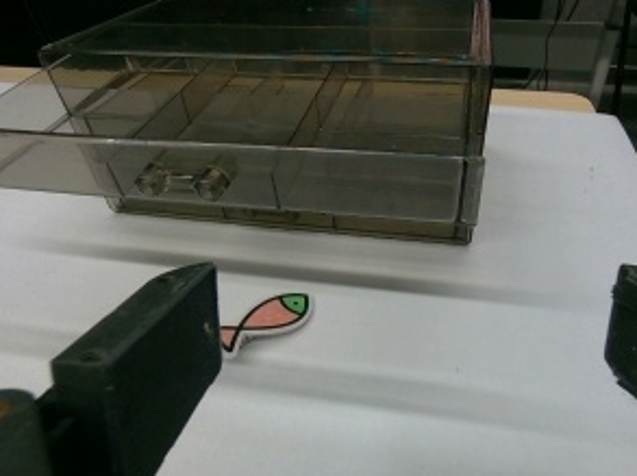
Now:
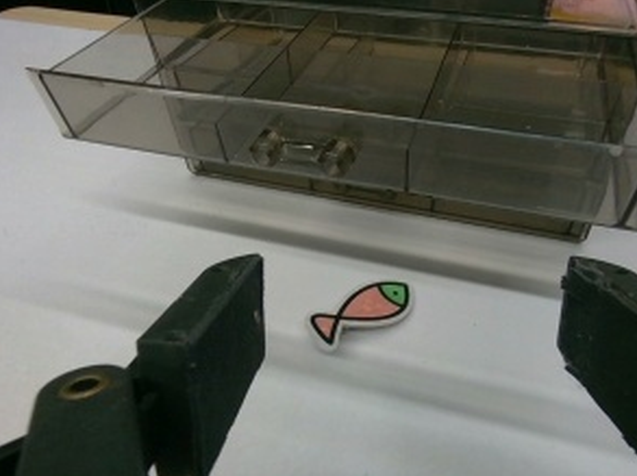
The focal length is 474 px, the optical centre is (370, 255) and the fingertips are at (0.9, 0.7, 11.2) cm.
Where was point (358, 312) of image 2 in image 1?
[259, 322]
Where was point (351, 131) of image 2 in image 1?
[223, 161]
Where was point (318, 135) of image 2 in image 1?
[196, 166]
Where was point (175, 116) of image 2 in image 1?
[90, 159]
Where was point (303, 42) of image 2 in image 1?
[199, 85]
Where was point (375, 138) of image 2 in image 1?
[248, 165]
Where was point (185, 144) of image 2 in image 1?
[100, 184]
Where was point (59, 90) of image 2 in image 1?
out of view
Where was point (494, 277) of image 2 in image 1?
[389, 282]
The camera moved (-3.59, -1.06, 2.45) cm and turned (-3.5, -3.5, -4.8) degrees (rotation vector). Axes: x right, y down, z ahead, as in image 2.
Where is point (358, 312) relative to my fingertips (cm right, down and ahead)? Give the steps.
In image 1: (259, 322)
Lens distortion: small
Corrected for the turn = (259, 322) rotated by (3.5, 3.5, 4.8) degrees = (286, 284)
Disparity in x = 286 - 358 = -72 px
Pixels from centre = 286 - 370 = -84 px
Depth = (focal length × move right - pixels from centre × move ahead) / disparity = (474 × (-3.59) - (-84) × 2.45) / (-72) = (-1701.66 - (-205.8)) / (-72) = -1495.86 / (-72) = 20.8 cm
Right of the camera = (x - centre x) × depth / focal length = (358 - 370) × 20.8 / 474 = -0.5 cm
Down from the camera = (y - centre y) × depth / focal length = (312 - 255) × 20.8 / 474 = 2.5 cm
From the fingertips = (right, down, depth) - fingertips = (-0.5, 2.5, 20.8) - (0.9, 0.7, 11.2) = (-1.4, 1.8, 9.6) cm
Would the fingertips close on that exact spot? no
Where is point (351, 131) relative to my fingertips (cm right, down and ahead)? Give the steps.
In image 1: (223, 161)
Lens distortion: small
Corrected for the turn = (223, 161) rotated by (3.5, 3.5, 4.8) degrees = (262, 122)
Disparity in x = 262 - 351 = -89 px
Pixels from centre = 262 - 370 = -108 px
Depth = (focal length × move right - pixels from centre × move ahead) / disparity = (474 × (-3.59) - (-108) × 2.45) / (-89) = (-1701.66 - (-264.6)) / (-89) = -1437.06 / (-89) = 16.1 cm
Right of the camera = (x - centre x) × depth / focal length = (351 - 370) × 16.1 / 474 = -0.6 cm
Down from the camera = (y - centre y) × depth / focal length = (131 - 255) × 16.1 / 474 = -4.2 cm
From the fingertips = (right, down, depth) - fingertips = (-0.6, -4.2, 16.1) - (0.9, 0.7, 11.2) = (-1.5, -4.9, 4.9) cm
Would the fingertips close on that exact spot? no
